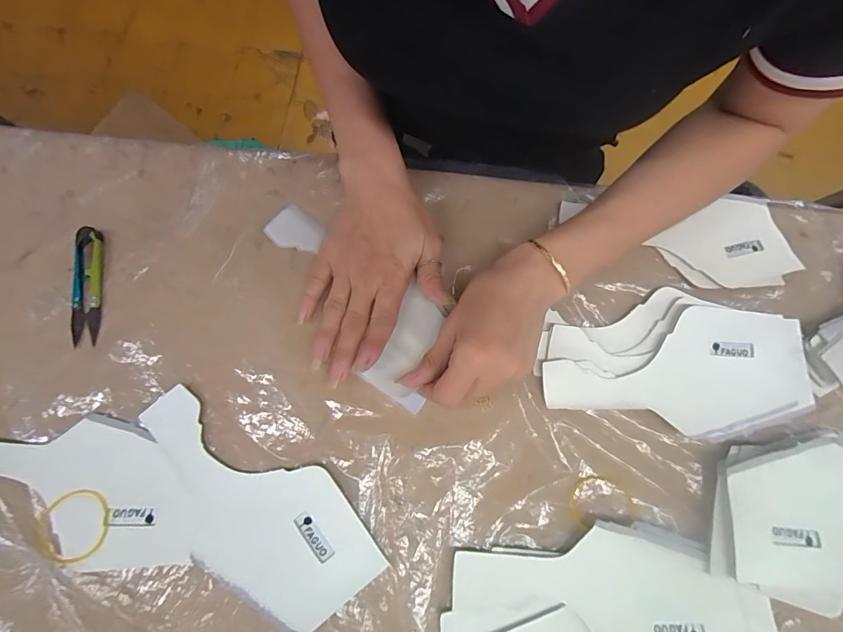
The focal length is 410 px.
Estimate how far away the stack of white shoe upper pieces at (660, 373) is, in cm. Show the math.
Edges: (541, 338), (813, 392)
Real span ≈ 21.5 cm
Span in the image = √((813 - 541)² + (392 - 338)²) = 277 px
Depth = focal length · real span / span in the image = 410 · 21.5 / 277 = 31.8 cm
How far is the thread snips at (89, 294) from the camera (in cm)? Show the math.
Edges: (84, 226), (78, 345)
Real span ≈ 9.5 cm
Span in the image = √((84 - 78)² + (345 - 226)²) = 119 px
Depth = focal length · real span / span in the image = 410 · 9.5 / 119 = 32.7 cm
